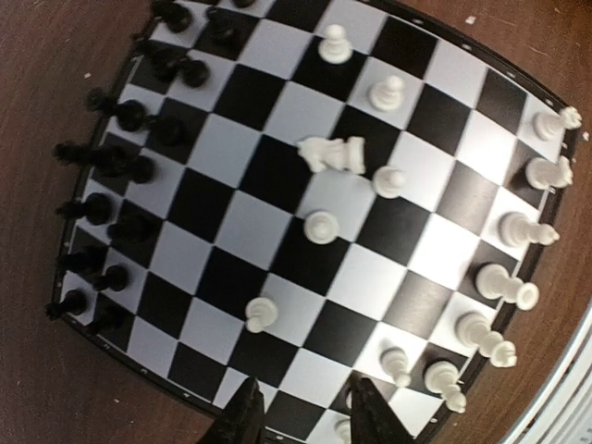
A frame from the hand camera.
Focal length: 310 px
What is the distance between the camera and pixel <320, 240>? Roughly 150 mm.
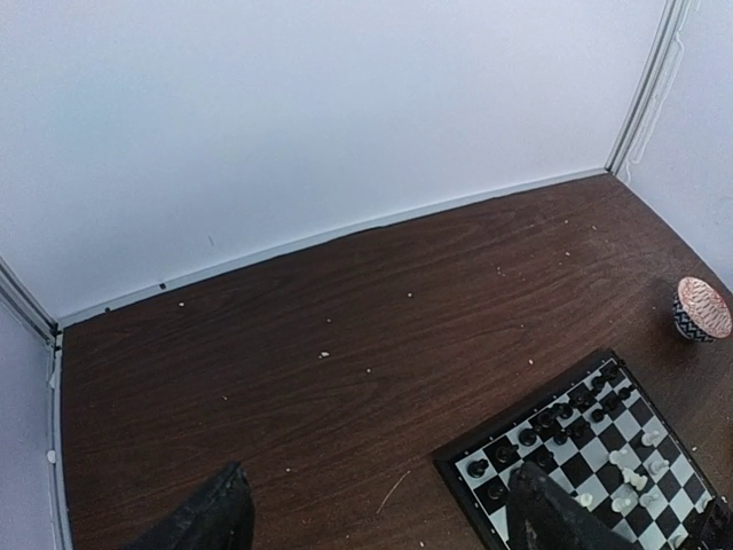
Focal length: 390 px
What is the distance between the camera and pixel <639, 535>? Roughly 288 mm.
